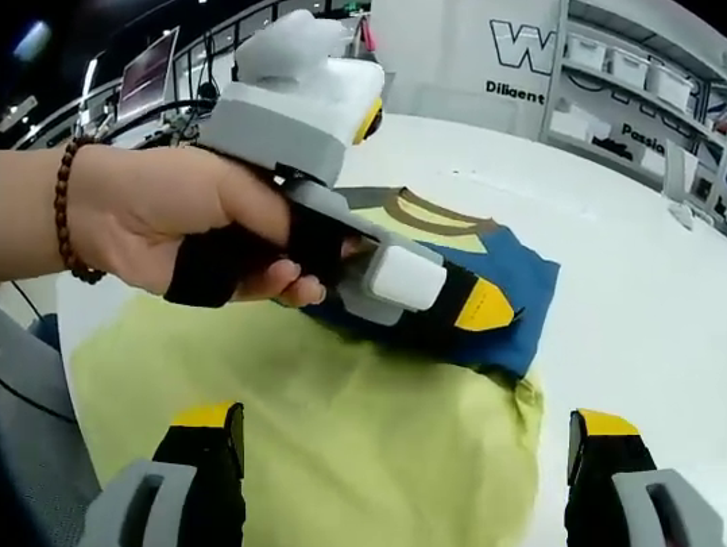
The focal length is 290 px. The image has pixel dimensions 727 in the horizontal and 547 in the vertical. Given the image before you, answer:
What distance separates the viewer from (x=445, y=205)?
34.0cm

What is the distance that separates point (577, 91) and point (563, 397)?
2.66m

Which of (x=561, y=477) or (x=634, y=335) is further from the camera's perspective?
(x=634, y=335)

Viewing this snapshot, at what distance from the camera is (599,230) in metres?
0.31

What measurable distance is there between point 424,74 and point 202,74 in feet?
15.60

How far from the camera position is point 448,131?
0.74m

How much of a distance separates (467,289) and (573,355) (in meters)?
0.12

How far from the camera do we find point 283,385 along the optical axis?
6.34 inches

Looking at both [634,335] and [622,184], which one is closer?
[634,335]

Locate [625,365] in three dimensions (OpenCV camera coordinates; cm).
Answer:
(20.3, 7.3, 14.4)

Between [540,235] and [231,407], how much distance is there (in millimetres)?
339

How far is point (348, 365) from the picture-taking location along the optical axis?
17.1 centimetres

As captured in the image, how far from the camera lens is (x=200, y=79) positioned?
3958 mm

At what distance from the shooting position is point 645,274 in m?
0.23

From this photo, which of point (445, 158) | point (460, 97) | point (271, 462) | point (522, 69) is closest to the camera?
point (271, 462)

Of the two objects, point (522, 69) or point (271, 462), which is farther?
point (522, 69)

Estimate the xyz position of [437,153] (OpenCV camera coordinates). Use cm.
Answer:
(14.6, -24.8, 53.5)

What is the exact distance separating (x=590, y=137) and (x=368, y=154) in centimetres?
192.1

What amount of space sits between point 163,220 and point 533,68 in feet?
9.02

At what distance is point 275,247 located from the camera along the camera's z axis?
4.33 inches

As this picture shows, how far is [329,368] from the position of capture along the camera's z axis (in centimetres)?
17.1

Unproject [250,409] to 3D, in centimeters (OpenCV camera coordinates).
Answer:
(-7.1, 8.0, 14.8)

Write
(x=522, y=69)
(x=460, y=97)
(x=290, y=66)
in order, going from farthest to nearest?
(x=522, y=69) → (x=460, y=97) → (x=290, y=66)
